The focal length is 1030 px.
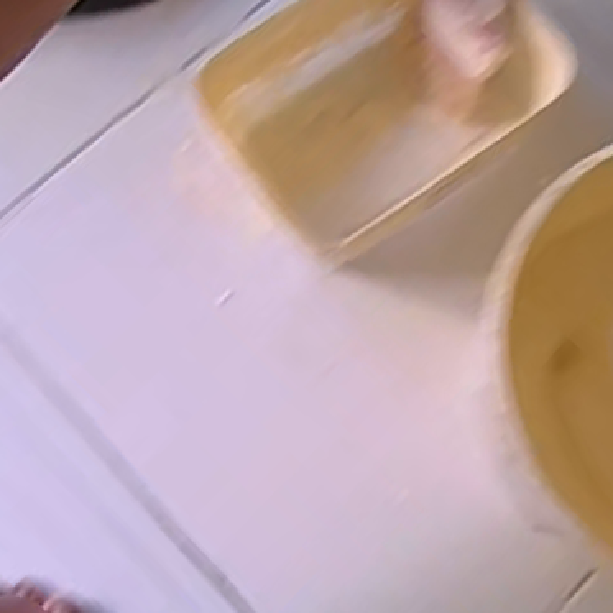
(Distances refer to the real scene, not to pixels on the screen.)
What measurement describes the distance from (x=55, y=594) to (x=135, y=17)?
35.6 centimetres

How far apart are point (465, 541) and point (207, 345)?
193 millimetres

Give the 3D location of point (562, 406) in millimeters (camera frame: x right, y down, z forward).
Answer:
(135, 53, 539)

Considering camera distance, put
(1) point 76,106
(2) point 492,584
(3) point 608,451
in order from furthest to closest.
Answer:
(1) point 76,106
(2) point 492,584
(3) point 608,451

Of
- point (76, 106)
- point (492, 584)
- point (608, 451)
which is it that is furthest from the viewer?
point (76, 106)

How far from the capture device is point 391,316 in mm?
632

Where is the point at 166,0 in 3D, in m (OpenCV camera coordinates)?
(-0.093, -0.203, 0.681)

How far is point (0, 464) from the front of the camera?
2.064ft

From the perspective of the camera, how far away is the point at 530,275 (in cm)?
54.1

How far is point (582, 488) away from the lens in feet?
1.745

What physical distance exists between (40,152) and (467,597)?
37.5 centimetres

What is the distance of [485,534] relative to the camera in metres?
0.610

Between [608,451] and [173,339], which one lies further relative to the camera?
[173,339]

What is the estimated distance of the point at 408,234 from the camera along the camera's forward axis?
0.629m

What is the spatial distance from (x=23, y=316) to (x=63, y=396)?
56 millimetres

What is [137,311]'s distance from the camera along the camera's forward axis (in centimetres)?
64.8

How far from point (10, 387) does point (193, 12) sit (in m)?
0.264

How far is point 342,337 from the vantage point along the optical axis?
63.5 cm

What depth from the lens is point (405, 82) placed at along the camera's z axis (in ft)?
2.148

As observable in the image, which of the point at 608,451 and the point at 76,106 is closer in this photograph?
the point at 608,451

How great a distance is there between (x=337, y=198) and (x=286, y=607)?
0.801ft

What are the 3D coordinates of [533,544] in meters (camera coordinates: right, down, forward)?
(0.132, 0.138, 0.603)

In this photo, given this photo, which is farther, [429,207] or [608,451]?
[429,207]
